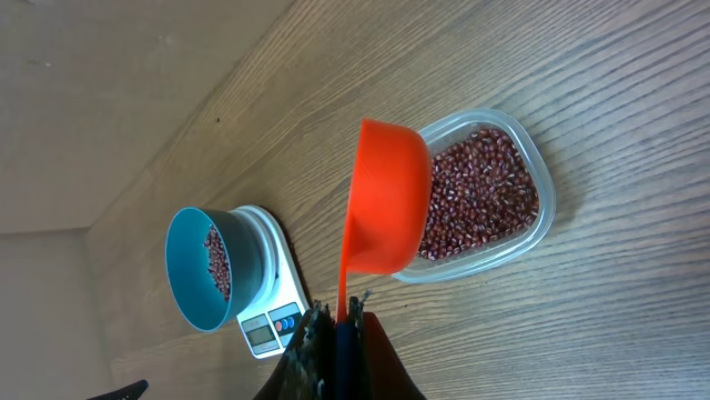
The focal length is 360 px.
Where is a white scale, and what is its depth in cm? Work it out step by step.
Position in the image: (270, 318)
Opposite edges: (267, 211), (275, 355)
Apparent size = √((275 − 267)² + (355 − 211)²) = 144 px
Actual size ≈ 21.1 cm
Distance = focal length × actual size / apparent size = 360 × 21.1 / 144 = 52.8 cm
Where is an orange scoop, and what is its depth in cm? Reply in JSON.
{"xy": [391, 185], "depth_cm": 11.3}
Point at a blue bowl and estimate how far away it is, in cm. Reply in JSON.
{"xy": [208, 311], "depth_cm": 51.2}
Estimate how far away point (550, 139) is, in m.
0.306
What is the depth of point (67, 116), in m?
0.543
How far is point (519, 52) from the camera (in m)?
0.316
